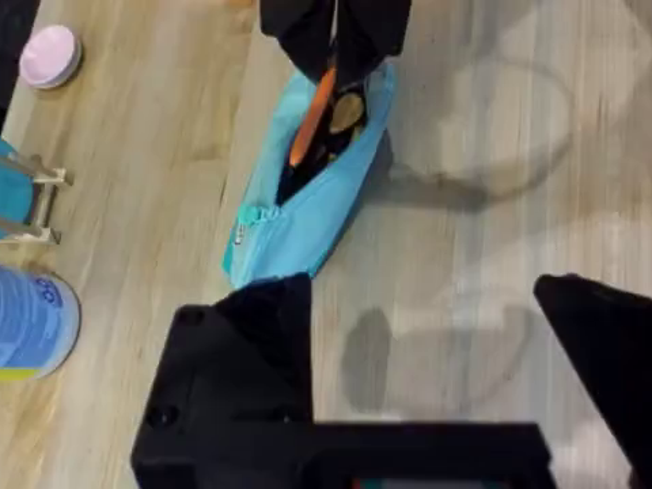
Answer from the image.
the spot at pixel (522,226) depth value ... 41.3 cm
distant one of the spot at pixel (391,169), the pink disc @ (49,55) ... the pink disc @ (49,55)
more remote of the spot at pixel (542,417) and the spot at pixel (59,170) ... the spot at pixel (59,170)
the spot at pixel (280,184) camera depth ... 39.3 cm
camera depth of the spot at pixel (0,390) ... 50.2 cm
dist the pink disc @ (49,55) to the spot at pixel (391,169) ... 43.7 cm
